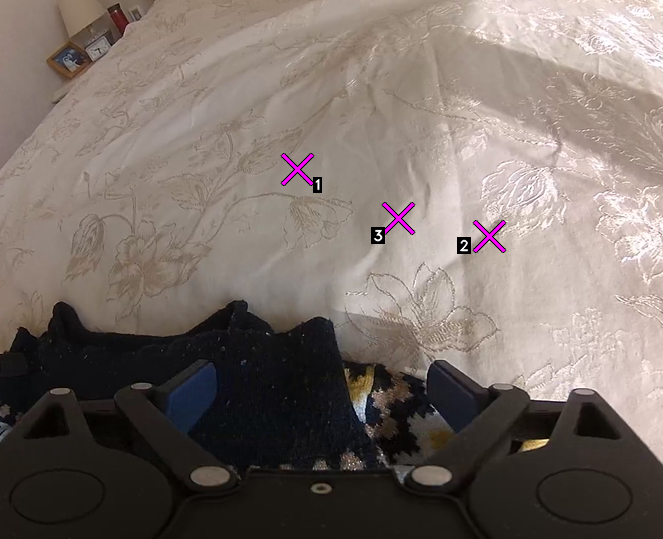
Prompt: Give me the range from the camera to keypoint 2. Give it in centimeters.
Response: 17.7

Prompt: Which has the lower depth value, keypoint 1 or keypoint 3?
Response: keypoint 3

